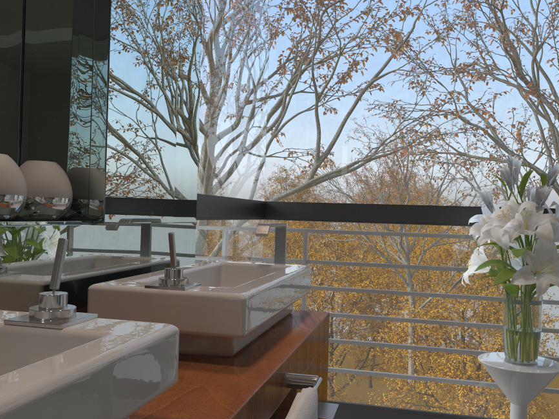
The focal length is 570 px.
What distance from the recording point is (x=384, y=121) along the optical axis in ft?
16.1

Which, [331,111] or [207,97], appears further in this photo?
[331,111]

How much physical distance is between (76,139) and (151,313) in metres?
0.48

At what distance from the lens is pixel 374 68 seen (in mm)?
4984

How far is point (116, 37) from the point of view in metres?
1.37

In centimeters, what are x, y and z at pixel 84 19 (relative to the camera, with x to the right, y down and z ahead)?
(-46, -45, 136)

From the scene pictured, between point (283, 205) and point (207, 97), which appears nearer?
point (283, 205)

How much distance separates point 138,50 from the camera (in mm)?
1473

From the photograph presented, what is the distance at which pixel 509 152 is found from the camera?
1515cm

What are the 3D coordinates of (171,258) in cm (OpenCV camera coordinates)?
(-23, 10, 120)

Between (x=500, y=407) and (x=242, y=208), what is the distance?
33.6m

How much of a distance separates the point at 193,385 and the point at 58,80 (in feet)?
2.66

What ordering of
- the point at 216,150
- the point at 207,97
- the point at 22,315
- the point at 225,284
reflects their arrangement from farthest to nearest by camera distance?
1. the point at 207,97
2. the point at 216,150
3. the point at 225,284
4. the point at 22,315

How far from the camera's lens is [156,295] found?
1.16 m

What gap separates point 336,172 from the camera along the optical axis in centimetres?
1484

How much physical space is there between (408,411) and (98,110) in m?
2.11

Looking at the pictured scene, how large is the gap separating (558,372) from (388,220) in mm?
998

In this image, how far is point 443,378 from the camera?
20.0ft

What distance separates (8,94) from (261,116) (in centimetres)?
351

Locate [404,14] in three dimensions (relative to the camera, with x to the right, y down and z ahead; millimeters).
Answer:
(3447, -5399, 15882)

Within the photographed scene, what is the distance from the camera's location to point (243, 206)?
2546mm

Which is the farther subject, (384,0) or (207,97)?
(207,97)

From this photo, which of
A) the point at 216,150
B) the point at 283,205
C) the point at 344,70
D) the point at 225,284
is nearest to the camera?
the point at 225,284
